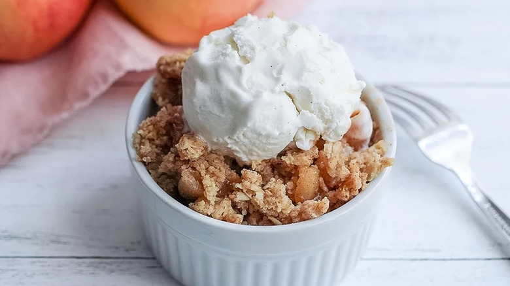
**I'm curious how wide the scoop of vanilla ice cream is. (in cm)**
5.7 cm

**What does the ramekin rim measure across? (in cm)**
7.8 cm

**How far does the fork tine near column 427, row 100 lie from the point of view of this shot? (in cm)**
35.8 cm

